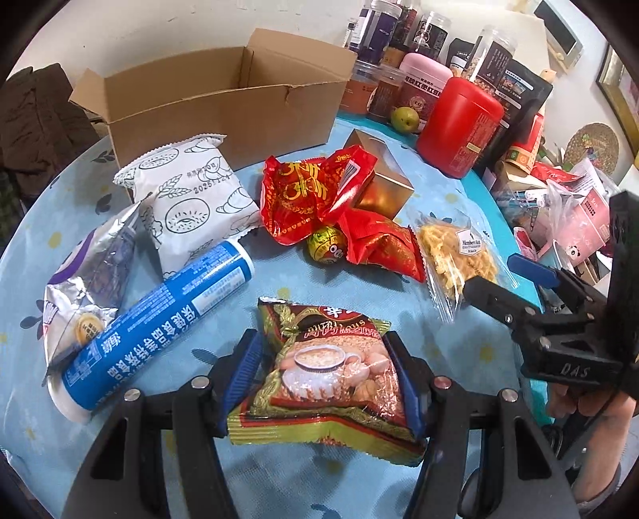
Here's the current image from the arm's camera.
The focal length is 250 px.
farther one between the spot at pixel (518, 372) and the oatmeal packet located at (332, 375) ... The spot at pixel (518, 372)
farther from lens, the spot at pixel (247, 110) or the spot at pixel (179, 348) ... The spot at pixel (247, 110)
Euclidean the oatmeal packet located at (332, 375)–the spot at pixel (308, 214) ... 10.7 cm
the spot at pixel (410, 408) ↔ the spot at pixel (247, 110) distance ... 21.0 cm
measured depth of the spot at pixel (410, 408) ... 6.6 cm
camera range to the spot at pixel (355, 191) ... 14.3 cm
